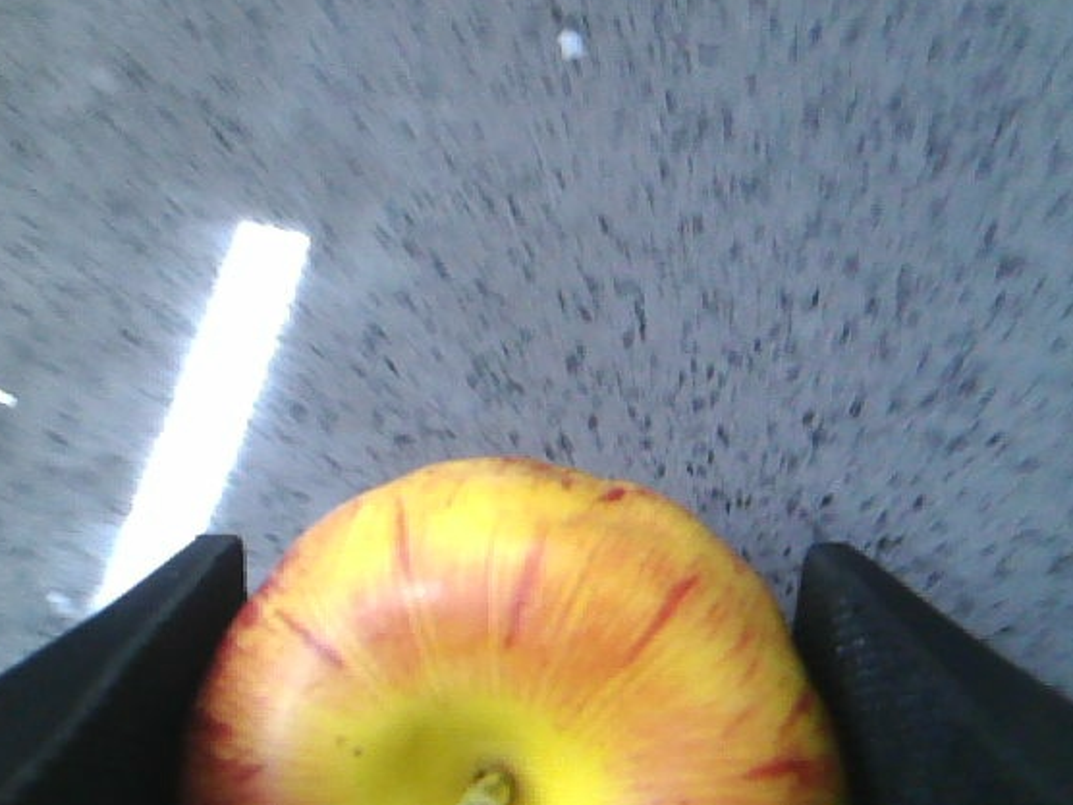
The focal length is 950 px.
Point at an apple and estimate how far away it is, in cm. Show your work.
Location: (512, 661)
Edges: (215, 661), (797, 661)
Apparent size = 797 − 215 = 582 px
Actual size ≈ 5.6 cm
Distance = focal length × actual size / apparent size = 950 × 5.6 / 582 = 9.1 cm
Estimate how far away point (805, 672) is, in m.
0.10
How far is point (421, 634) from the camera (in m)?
0.09
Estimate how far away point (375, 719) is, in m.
0.09
